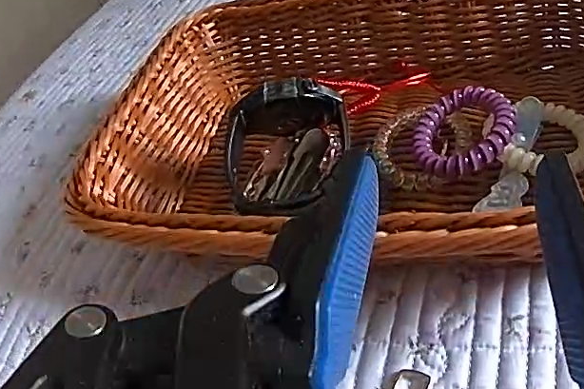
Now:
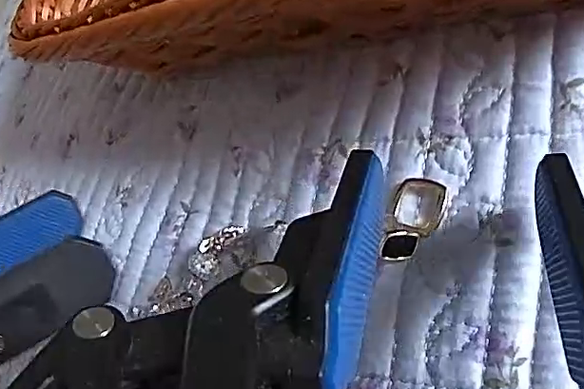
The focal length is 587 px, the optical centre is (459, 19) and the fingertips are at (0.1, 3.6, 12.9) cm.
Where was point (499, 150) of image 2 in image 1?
[465, 357]
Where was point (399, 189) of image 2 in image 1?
[396, 375]
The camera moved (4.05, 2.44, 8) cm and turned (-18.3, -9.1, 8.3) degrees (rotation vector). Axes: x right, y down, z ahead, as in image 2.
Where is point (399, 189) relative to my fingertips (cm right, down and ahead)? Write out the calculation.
In image 1: (396, 375)
Lens distortion: large, but it mostly cancels out here
Corrected for the turn = (396, 375) rotated by (18.3, 9.1, -8.3) degrees = (525, 153)
Disparity in x = 525 - 399 = 126 px
Pixels from centre = 525 - 459 = 66 px
Depth = (focal length * move right - pixels from centre * move ahead) / disparity = (587 * 4.05 - 66 * 8) / 126 = (2377.35 - 528) / 126 = 1849.35 / 126 = 14.7 cm
Right of the camera ≈ -1.6 cm
Down from the camera ≈ 4.4 cm
From the fingertips = (right, down, depth) - fingertips = (-1.6, 4.4, 14.7) - (0.1, 3.6, 12.9) = (-1.7, 0.8, 1.8) cm
Between the fingers? no
